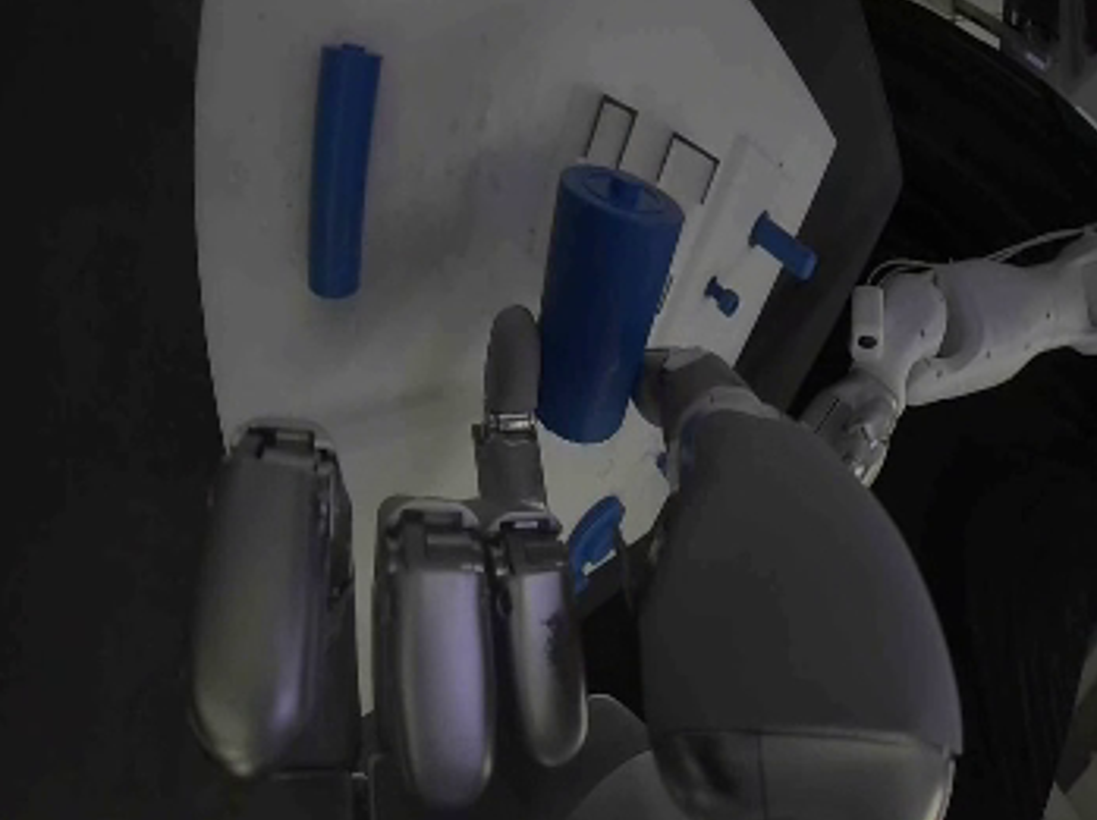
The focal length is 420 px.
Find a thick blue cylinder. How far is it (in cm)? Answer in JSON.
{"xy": [350, 80], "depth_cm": 7.1}
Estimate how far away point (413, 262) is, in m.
0.123
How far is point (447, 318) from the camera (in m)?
0.145
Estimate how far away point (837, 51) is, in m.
0.209
